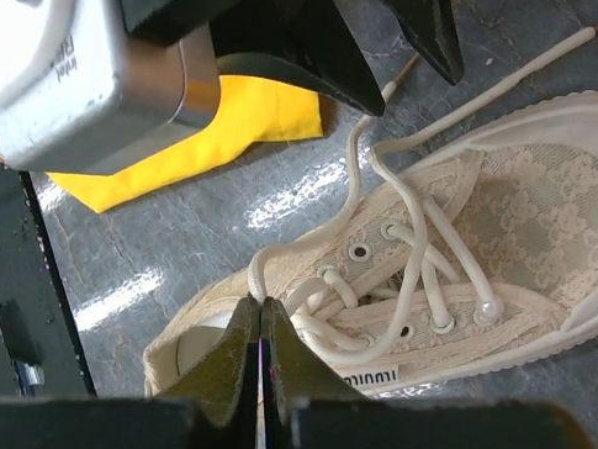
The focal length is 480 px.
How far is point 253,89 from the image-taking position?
0.879ft

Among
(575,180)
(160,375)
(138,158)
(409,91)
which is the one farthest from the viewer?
(409,91)

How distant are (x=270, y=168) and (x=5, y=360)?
273 mm

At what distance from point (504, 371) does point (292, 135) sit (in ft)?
0.520

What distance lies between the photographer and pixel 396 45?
0.840ft

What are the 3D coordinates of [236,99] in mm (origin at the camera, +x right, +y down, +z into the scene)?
(-36, -71, 274)

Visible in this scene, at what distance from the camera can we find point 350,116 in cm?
26.4

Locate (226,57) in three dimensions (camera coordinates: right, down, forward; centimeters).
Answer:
(-2.2, -5.1, 14.8)

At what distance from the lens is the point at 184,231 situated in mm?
305

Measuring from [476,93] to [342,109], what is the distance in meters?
0.068

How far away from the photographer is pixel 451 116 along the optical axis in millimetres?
239

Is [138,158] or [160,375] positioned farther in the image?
[160,375]

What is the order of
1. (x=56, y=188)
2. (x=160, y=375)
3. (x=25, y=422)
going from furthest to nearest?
1. (x=56, y=188)
2. (x=160, y=375)
3. (x=25, y=422)

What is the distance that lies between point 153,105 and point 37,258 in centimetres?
33.8

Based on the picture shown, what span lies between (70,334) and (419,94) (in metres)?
0.288

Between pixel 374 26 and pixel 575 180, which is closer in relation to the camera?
pixel 575 180

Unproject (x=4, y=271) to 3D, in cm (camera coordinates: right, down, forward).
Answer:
(-23.8, 3.8, 37.3)

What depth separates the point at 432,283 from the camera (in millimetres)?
183

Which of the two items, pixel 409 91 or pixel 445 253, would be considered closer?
pixel 445 253

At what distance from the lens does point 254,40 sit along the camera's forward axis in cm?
15.4

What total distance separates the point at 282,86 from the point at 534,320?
0.164 meters

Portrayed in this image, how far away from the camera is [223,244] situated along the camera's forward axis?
293mm

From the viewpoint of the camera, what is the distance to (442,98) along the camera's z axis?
24.6 cm
